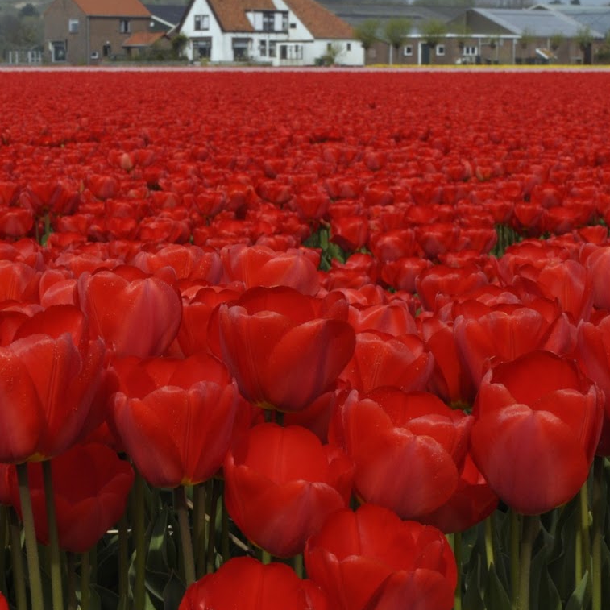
distance from camera to the red tulip located at 537,431 - 0.812 m
true distance the point at 420,418 to the red tulip located at 537,431 - 0.051 m
the point at 94,511 ↔ the point at 117,378 distance - 0.059 m
the point at 420,418 depth (from camera) - 0.813 m
the point at 76,526 depth estimate - 0.815 m
the point at 94,511 z distance from camera - 0.815 m
the point at 117,378 depth (from camera) - 0.814 m
